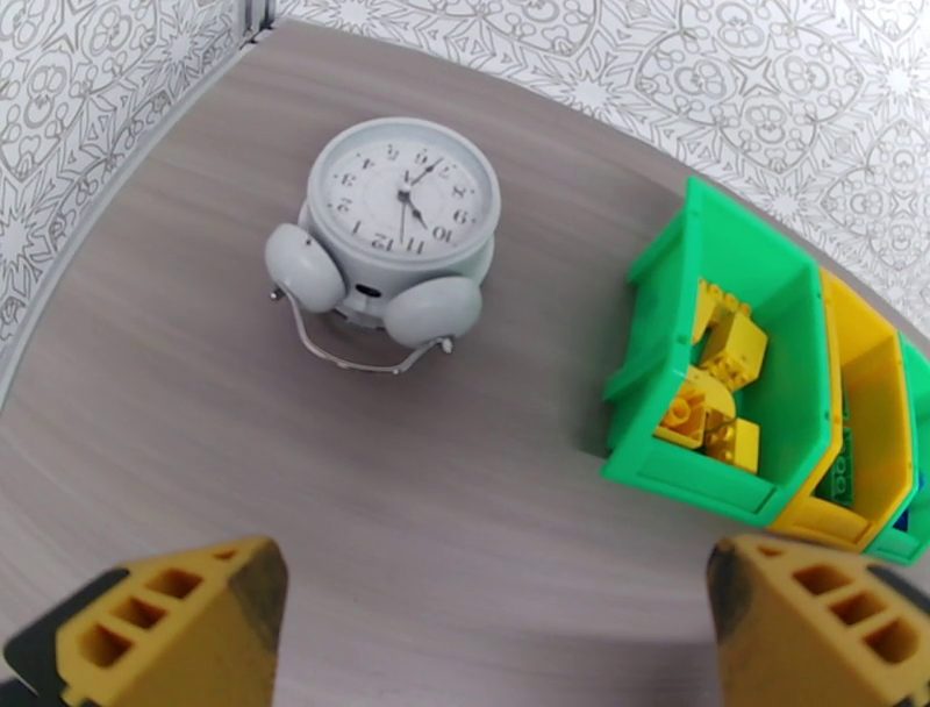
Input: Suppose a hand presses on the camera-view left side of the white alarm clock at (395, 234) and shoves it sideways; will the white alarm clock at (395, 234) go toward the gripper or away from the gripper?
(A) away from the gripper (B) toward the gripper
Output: (B) toward the gripper
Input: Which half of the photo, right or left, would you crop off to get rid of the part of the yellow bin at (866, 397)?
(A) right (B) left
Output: (A) right
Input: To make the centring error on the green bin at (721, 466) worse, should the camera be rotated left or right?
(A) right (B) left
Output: (B) left
